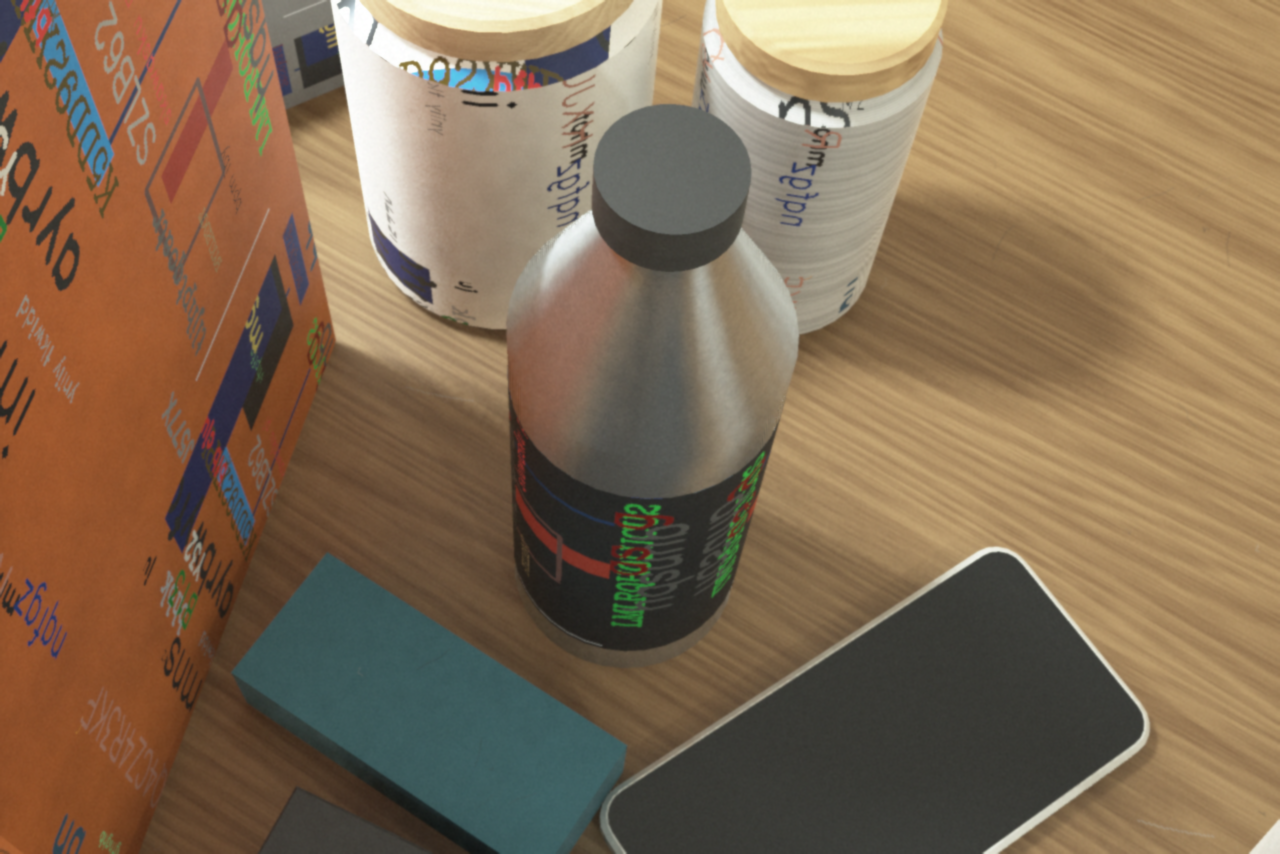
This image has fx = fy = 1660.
depth of the bottle at pixel (x=645, y=394): 0.34 m
which farther the surface at (x=187, y=397) vs the phone at pixel (x=900, y=735): The phone at pixel (x=900, y=735)
the surface at (x=813, y=724) camera depth: 0.46 m
the block at pixel (x=428, y=718) z distance from camera: 0.44 m
the bottle at pixel (x=645, y=394) distance from the block at pixel (x=428, y=718): 0.14 m
